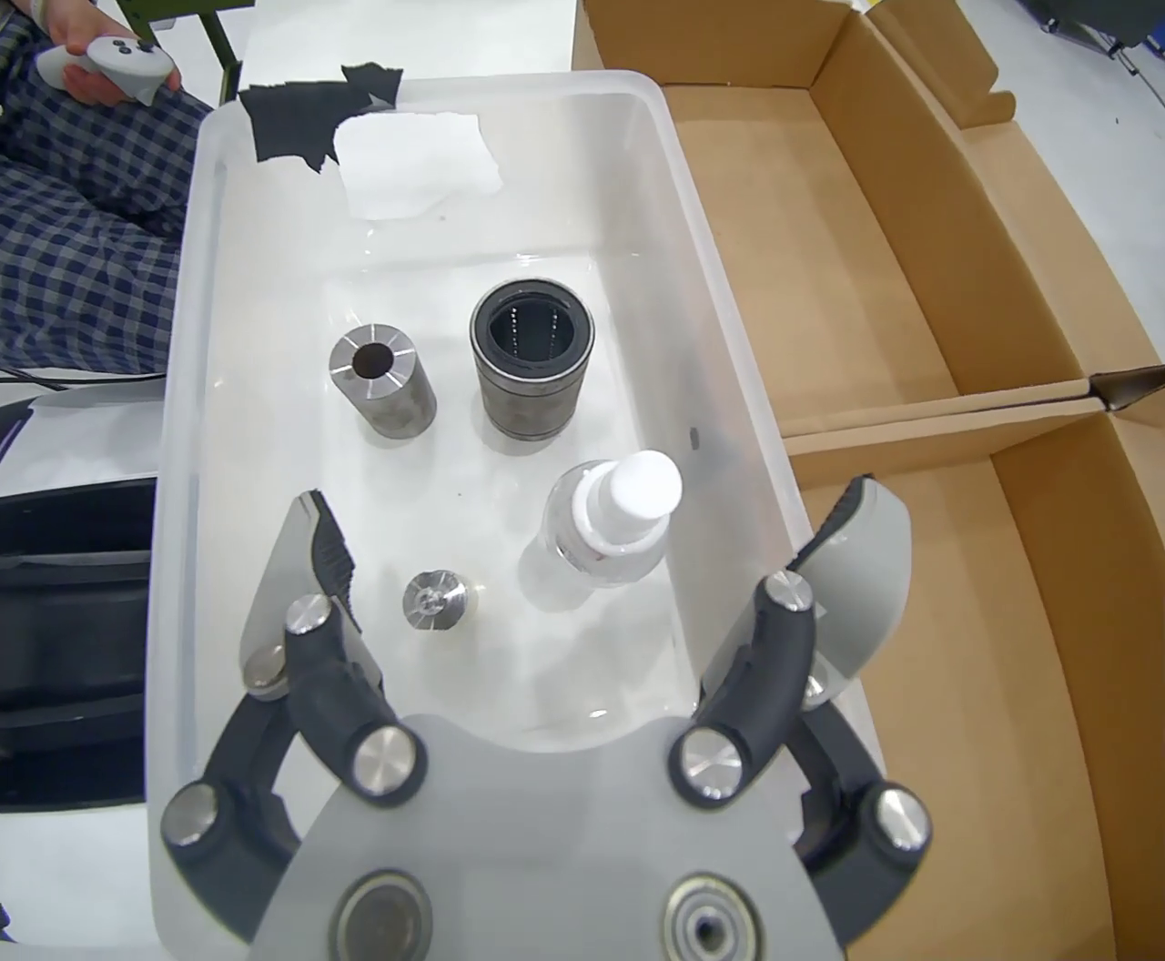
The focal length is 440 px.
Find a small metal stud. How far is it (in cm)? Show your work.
Location: (440, 601)
Edge pixels: (438, 630), (440, 569)
Size in pixels = √((440 − 438)² + (630 − 569)²) = 61 px
True size ≈ 2.3 cm
Depth = focal length × true size / size in pixels = 440 × 2.3 / 61 = 16.6 cm
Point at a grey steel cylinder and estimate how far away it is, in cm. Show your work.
Location: (382, 381)
Edge pixels: (347, 333), (428, 426)
Size in pixels = √((428 − 347)² + (426 − 333)²) = 123 px
True size ≈ 5.8 cm
Depth = focal length × true size / size in pixels = 440 × 5.8 / 123 = 20.7 cm
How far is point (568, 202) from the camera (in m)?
0.24
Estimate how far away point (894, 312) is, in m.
0.28
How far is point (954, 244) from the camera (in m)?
0.25
